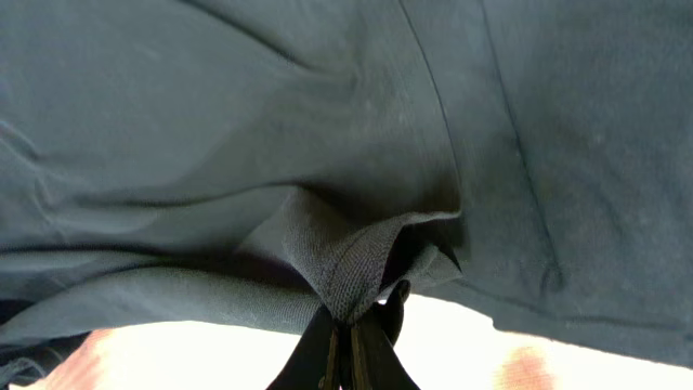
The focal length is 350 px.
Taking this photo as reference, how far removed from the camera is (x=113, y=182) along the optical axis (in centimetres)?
29.6

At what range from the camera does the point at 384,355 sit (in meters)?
0.064

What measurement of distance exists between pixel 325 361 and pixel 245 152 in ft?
0.673

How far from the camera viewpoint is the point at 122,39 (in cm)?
24.6

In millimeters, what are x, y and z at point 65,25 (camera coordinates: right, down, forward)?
(-205, -124, 256)

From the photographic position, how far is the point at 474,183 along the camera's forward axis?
8.00 inches

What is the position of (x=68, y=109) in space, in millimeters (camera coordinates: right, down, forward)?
(-224, -68, 283)

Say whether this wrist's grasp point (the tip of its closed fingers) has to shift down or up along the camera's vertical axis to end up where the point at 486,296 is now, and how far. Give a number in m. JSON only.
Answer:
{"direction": "down", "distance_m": 0.031}

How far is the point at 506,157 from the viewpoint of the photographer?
0.193m

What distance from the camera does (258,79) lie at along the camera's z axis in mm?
226

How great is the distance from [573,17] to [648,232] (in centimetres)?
11.6

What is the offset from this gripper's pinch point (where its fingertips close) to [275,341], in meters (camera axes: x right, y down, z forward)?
(-0.059, 0.094, 0.209)

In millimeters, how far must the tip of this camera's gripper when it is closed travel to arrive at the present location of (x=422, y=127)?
139

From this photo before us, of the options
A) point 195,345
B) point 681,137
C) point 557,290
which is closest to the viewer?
point 681,137

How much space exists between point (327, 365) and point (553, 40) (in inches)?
7.13

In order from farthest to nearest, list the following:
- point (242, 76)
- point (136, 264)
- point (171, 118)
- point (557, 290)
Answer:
point (136, 264), point (171, 118), point (242, 76), point (557, 290)

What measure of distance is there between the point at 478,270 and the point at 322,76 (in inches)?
6.04

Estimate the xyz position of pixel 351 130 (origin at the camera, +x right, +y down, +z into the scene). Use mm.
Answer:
(5, -39, 219)

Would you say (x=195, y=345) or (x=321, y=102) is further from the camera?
(x=195, y=345)

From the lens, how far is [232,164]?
25.4cm

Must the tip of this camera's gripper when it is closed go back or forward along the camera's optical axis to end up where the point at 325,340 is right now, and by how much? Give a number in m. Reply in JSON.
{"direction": "back", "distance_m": 0.025}

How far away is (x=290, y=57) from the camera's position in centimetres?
21.5

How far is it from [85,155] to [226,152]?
0.142 metres

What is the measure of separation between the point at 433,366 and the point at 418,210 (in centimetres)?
12.8

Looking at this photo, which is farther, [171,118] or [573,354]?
[171,118]

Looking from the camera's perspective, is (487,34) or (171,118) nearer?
(487,34)

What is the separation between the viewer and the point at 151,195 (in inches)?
11.30
